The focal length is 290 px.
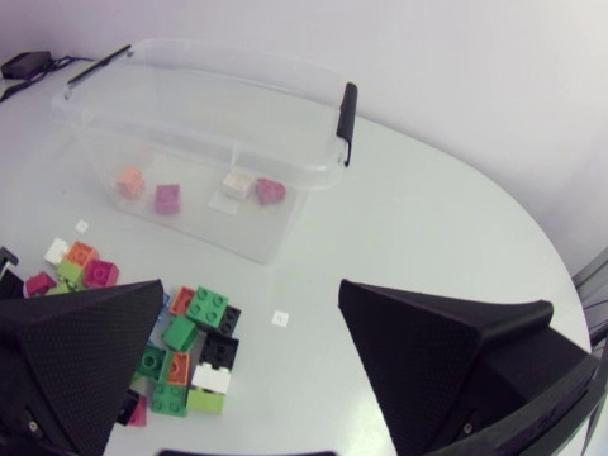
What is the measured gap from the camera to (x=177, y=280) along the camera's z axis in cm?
29.4

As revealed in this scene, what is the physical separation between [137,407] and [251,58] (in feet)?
1.27

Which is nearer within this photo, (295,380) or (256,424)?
(256,424)

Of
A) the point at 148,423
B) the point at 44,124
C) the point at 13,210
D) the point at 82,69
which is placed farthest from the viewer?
the point at 82,69

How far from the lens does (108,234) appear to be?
0.989 feet

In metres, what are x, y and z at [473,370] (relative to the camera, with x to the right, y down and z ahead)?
(0.035, 0.028, 0.045)

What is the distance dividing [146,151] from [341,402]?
304 millimetres

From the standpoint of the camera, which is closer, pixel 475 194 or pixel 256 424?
pixel 256 424

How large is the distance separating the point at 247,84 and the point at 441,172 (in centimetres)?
40.9

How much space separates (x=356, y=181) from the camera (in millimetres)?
450

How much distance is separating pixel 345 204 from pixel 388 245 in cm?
8.5

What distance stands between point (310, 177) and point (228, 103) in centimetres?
22.3

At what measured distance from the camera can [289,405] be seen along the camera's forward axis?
9.69 inches

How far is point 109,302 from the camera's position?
56 millimetres

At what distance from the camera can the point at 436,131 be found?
56.4cm

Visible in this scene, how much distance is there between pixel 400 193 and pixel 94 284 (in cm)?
45.3

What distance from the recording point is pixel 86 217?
0.31 meters

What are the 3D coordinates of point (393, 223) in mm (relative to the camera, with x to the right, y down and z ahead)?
(133, -5, 415)

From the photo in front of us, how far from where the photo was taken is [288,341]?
0.28 meters

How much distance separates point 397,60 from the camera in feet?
1.56

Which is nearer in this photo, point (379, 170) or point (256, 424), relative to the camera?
point (256, 424)

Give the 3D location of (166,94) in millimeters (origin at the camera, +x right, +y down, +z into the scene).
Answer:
(-184, -185, 333)

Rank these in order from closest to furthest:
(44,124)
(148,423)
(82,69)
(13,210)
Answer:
1. (148,423)
2. (13,210)
3. (44,124)
4. (82,69)
